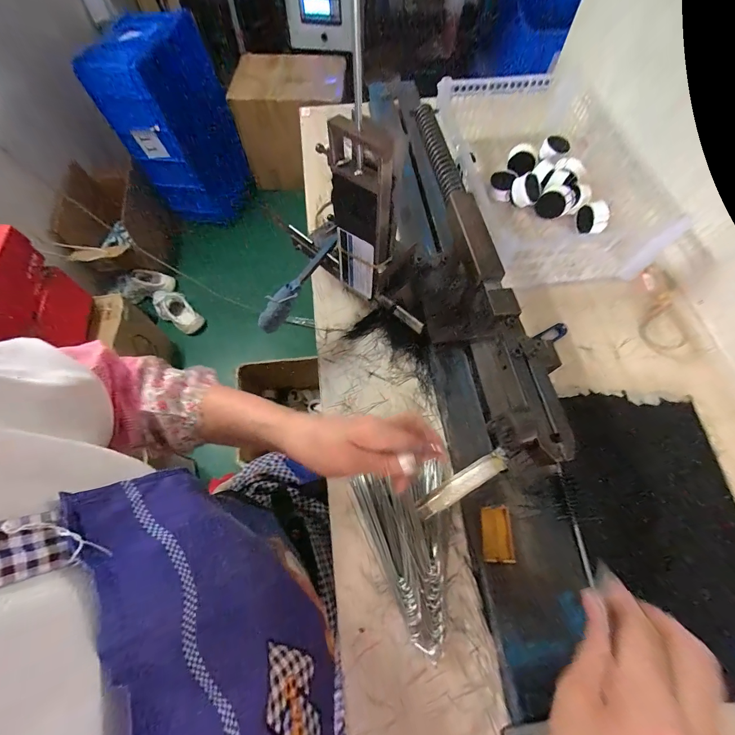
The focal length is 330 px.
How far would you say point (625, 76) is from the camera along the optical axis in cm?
56.5

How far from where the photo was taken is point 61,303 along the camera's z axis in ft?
3.241

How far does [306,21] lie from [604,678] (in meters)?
1.731

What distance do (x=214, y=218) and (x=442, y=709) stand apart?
134.7 centimetres

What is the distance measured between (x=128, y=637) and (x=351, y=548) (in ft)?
0.874

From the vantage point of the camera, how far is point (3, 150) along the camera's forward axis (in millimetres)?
1043

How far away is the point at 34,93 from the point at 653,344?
1.583 m

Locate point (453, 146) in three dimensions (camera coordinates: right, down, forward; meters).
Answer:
(0.153, -0.391, 0.580)

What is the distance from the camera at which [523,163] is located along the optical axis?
0.619 metres

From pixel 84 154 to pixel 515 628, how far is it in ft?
5.179

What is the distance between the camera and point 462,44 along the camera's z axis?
5.592 ft

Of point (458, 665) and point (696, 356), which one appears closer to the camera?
point (458, 665)

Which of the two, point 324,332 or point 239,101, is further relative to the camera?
point 239,101

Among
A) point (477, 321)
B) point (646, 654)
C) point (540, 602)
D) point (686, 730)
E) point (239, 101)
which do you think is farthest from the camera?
point (239, 101)

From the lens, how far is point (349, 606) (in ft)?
1.219

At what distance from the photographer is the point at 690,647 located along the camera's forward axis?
0.177 meters

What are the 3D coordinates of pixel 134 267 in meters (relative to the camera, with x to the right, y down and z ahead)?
(-0.925, -0.397, 1.306)

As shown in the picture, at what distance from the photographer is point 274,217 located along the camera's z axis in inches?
47.20

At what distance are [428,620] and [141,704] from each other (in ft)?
0.903

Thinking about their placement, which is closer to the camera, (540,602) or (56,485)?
(56,485)

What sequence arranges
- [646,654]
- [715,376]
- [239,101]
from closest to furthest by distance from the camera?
[646,654] < [715,376] < [239,101]

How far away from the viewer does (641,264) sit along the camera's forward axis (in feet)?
1.681

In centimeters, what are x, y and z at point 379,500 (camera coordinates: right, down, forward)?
(1.5, 15.8, 39.4)
